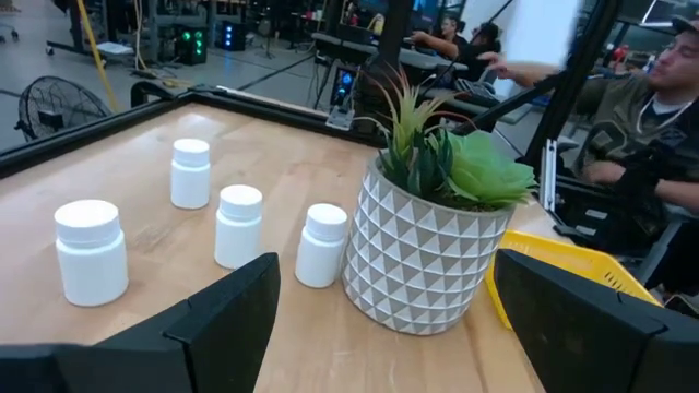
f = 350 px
Starting from the centre of the picture, which direction leads toward the basket at x=585, y=262, right or left? -> Right.
Would the basket at x=585, y=262 have to move leftward in the picture to reach its centre? -> Yes.
